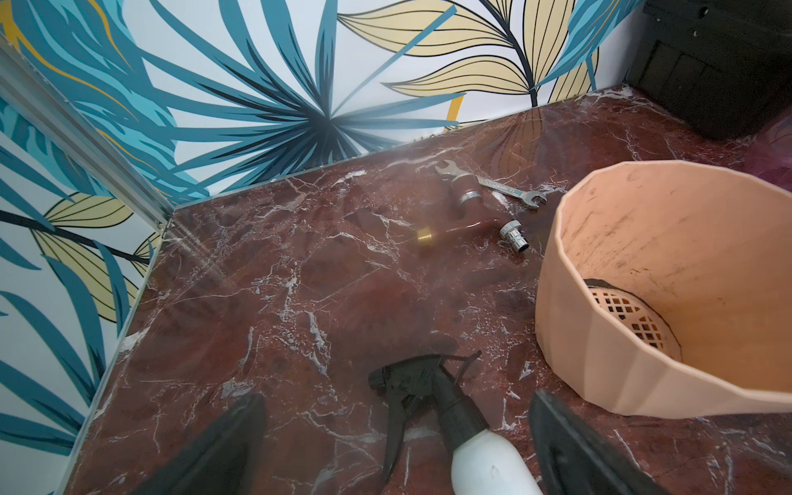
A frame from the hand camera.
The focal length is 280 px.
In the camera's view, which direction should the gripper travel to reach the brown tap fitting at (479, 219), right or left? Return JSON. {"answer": "right"}
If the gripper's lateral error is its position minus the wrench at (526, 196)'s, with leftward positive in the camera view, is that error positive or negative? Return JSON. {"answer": "positive"}
